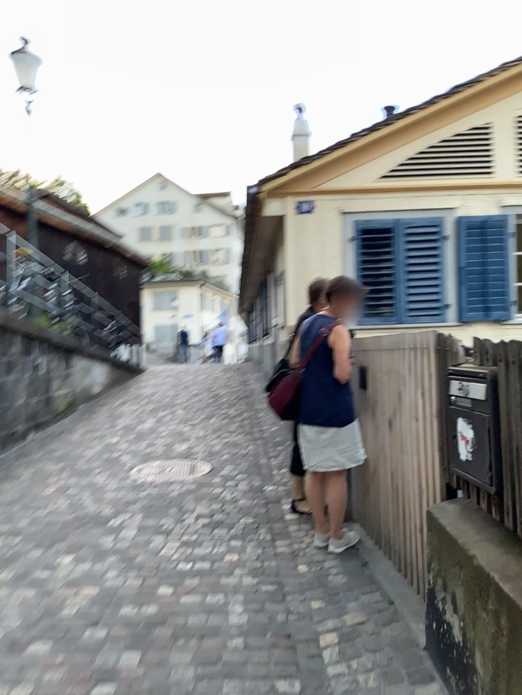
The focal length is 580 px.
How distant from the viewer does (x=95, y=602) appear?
2.75m

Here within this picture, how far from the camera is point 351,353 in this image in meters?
3.36

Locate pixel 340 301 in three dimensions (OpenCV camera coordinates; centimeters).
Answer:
(47, -23, 341)

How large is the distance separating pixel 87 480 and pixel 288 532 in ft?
6.19

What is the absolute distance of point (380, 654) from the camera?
2271mm

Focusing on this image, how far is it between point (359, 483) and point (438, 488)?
1.42 metres

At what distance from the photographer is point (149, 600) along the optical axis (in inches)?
109

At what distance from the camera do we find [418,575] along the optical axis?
245 centimetres

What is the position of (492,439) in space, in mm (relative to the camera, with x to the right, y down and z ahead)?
(743, 320, 1854)

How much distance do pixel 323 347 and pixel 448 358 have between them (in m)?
1.30

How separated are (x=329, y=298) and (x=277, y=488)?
1.78 meters

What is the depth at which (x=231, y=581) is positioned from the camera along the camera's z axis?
298 centimetres

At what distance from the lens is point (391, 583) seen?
279 cm

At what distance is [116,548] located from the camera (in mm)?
3381

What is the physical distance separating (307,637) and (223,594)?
537 millimetres

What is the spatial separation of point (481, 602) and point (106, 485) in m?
3.40

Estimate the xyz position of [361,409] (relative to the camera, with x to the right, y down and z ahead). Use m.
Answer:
(0.60, 0.41, 3.40)

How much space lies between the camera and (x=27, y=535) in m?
3.57
